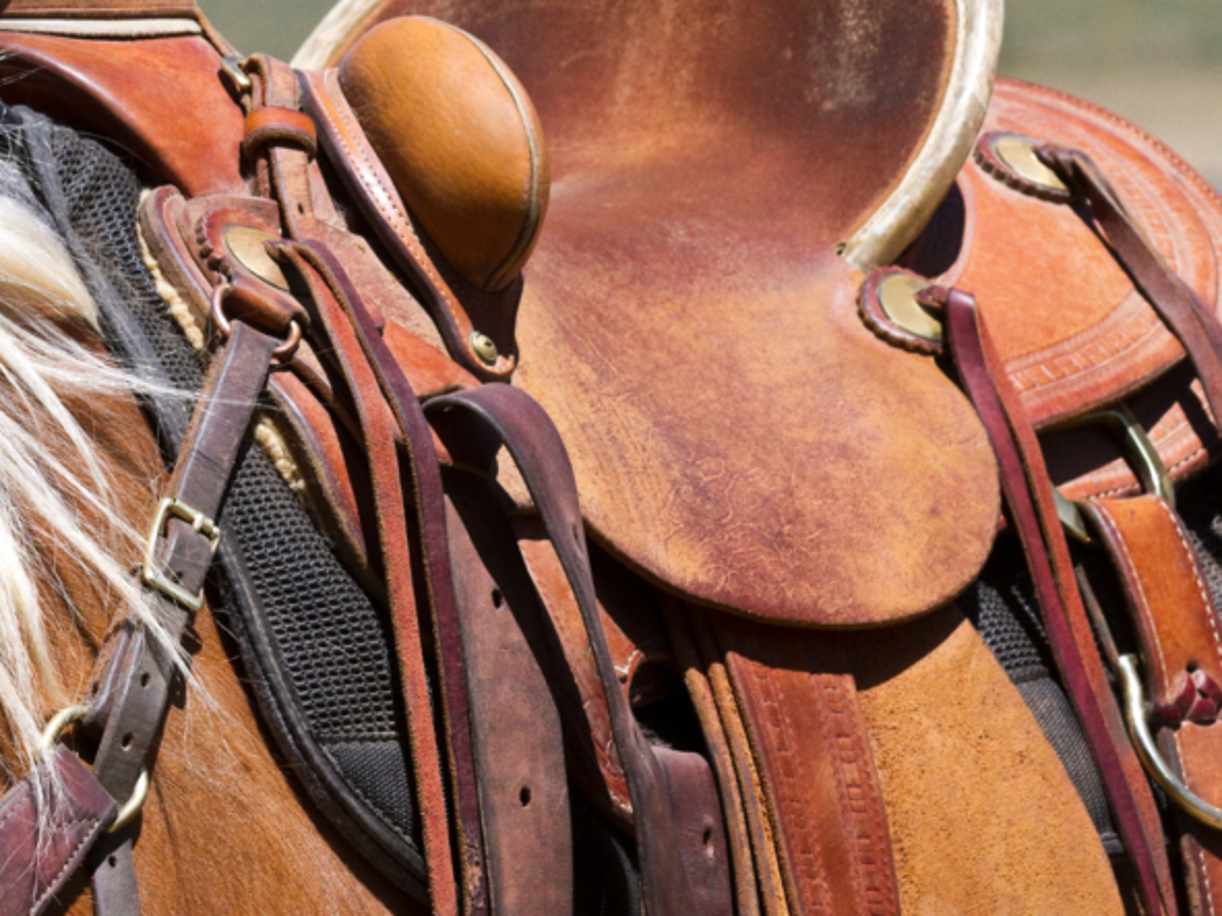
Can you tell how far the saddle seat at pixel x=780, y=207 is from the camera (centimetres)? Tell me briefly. 113.2 centimeters.
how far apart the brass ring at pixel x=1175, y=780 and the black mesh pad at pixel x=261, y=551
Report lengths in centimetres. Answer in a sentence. The distance is about 36.7 centimeters.
